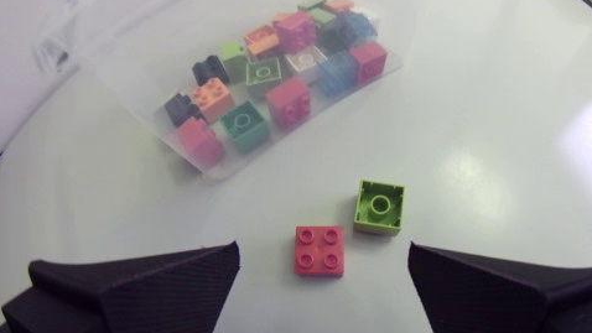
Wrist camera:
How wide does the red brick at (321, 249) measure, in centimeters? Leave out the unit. 3.2
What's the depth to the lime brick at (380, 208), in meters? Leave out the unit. 0.194
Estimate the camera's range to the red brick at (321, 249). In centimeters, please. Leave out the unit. 17.7
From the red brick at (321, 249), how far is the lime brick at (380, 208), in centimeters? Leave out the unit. 5.1
